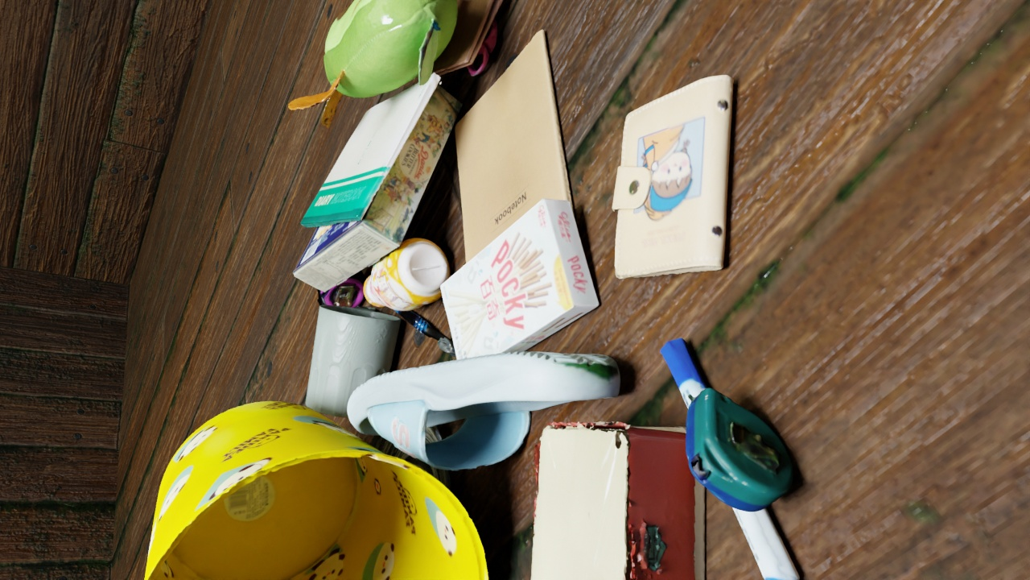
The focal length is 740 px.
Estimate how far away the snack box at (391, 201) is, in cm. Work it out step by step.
Opposite edges: (435, 81), (316, 288)
Real size ≈ 24.4 cm
Apparent size = sqrt((435 - 316)^2 + (288 - 81)^2) = 239 px
Depth = focal length * real size / apparent size = 740 * 24.4 / 239 = 75.5 cm
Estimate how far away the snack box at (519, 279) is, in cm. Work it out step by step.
Opposite edges: (442, 302), (587, 260)
Real size ≈ 11.6 cm
Apparent size = sqrt((587 - 442)^2 + (302 - 260)^2) = 151 px
Depth = focal length * real size / apparent size = 740 * 11.6 / 151 = 56.8 cm
